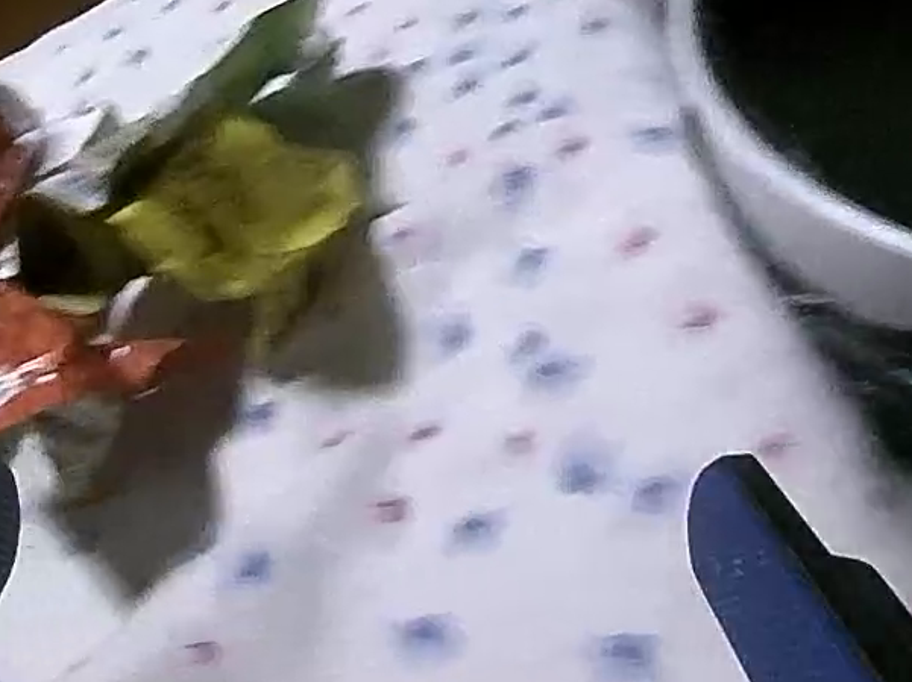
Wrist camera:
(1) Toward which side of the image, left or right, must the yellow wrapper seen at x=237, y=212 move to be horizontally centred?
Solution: right
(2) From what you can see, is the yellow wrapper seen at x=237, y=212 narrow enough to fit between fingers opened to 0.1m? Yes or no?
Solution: yes
